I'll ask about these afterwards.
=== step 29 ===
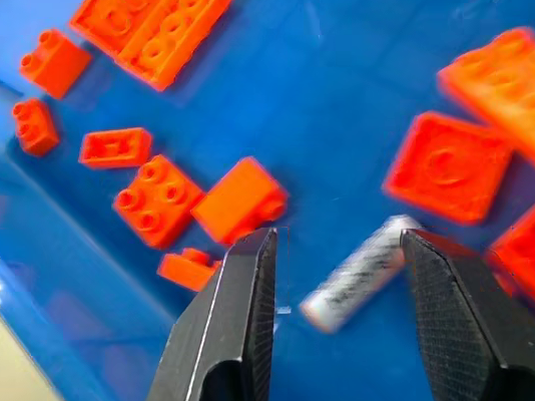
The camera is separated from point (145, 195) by 176 mm.
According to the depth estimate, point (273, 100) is 176 mm from the camera.
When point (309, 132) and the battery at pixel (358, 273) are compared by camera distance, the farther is point (309, 132).
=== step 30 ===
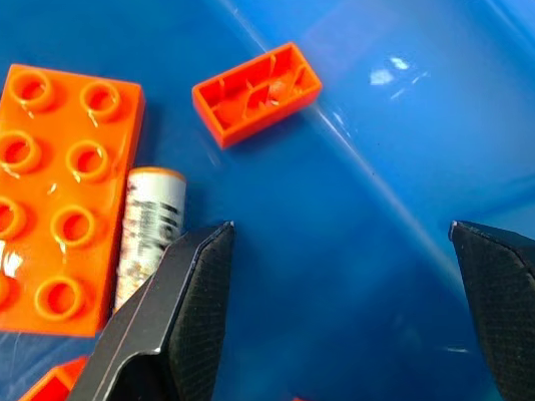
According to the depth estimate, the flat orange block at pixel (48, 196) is 93 mm from the camera.
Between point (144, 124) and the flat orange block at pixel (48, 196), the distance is 34 mm.
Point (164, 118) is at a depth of 116 mm.
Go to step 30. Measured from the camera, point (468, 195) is 107 mm away.
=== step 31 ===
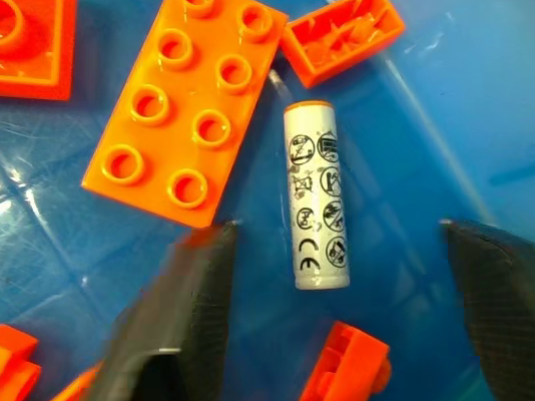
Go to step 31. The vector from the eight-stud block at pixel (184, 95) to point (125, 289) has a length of 50 mm.
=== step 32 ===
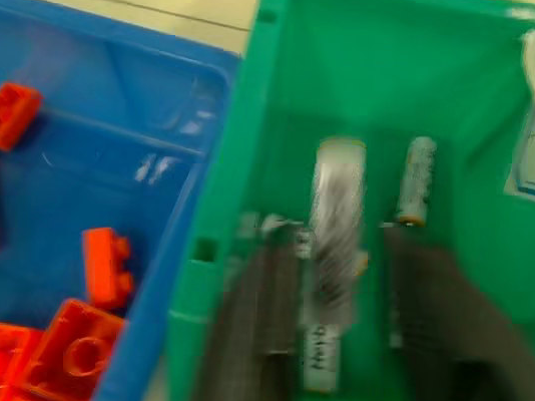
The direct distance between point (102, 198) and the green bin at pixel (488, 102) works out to 196 mm.
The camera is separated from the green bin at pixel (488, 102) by 187 mm.
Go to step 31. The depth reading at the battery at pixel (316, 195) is 102 mm.
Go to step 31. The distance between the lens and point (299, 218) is 104 mm.
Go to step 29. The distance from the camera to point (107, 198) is 192 mm.
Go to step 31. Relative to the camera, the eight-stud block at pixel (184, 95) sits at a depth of 94 mm.
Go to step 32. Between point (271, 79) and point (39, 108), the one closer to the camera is point (271, 79).
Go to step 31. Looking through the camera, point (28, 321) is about 94 mm away.
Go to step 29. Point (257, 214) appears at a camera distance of 153 mm.
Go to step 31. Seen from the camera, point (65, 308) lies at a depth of 96 mm.
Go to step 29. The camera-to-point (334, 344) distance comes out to 134 mm.
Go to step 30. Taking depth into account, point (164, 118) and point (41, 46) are 40 mm apart.
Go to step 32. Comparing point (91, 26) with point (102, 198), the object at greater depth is point (102, 198).
